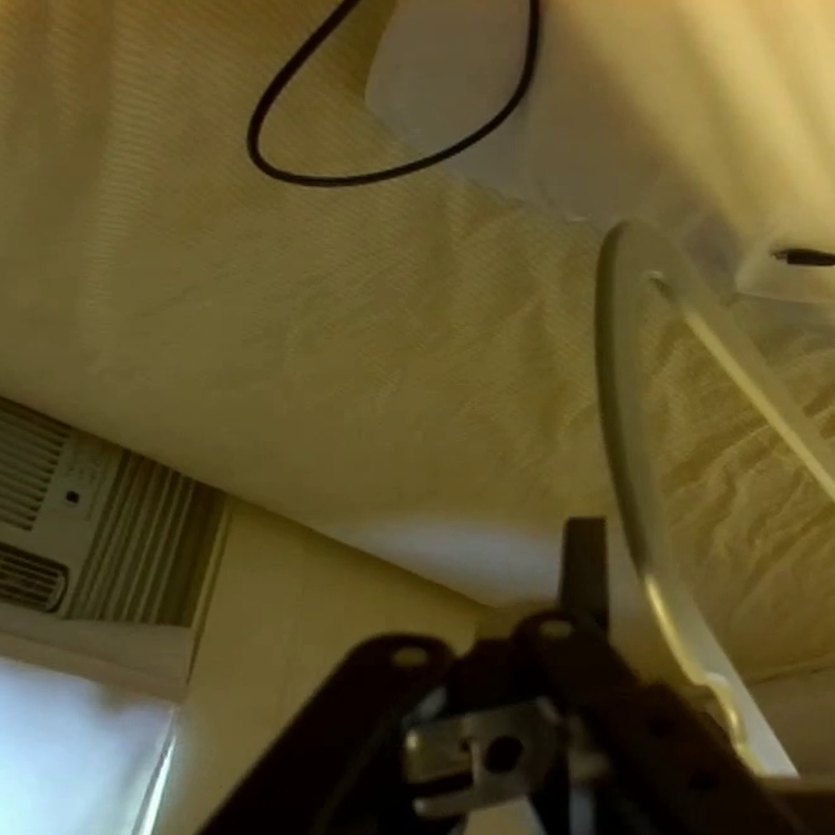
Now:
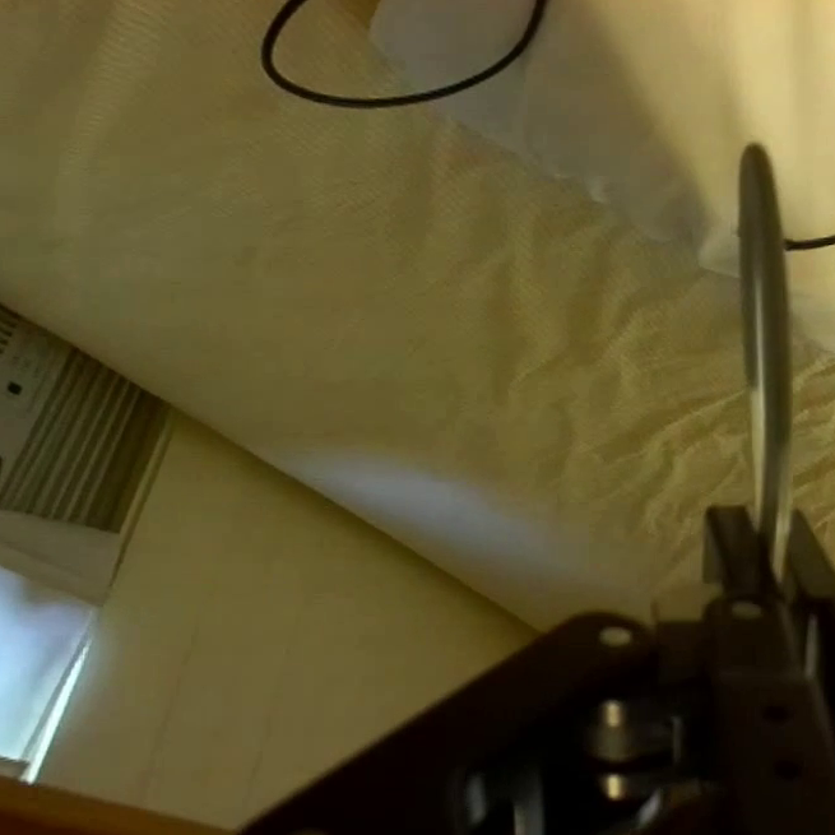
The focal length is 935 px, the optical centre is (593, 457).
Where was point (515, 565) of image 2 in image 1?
hidden
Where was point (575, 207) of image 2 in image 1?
[600, 244]
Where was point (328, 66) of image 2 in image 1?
[325, 145]
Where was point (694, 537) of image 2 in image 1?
[766, 558]
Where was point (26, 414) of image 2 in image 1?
[86, 522]
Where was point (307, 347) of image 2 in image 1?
[350, 419]
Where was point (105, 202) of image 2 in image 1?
[132, 305]
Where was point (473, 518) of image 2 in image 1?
[539, 565]
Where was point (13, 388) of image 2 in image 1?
[71, 497]
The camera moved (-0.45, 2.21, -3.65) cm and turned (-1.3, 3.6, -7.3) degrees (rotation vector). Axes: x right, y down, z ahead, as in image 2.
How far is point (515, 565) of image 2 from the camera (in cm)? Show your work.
In image 1: hidden, so can't triangulate
Depth ≈ 164.2 cm
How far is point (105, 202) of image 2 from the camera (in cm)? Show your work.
In image 1: (132, 305)
Lens distortion: small
Without the rotation = (132, 305) rotated by (1.3, -3.6, 7.3) degrees = (80, 214)
Disparity in x = 80 − 105 = -25 px
Pixels from centre = 80 − 593 = -513 px
Depth = (focal length × move right − pixels from centre × move ahead) ÷ disparity = (935 × (-0.45) − (-513) × (-3.65)) ÷ (-25) = (-420.75 − 1872.45) ÷ (-25) = -2293.2 ÷ (-25) = 91.7 cm
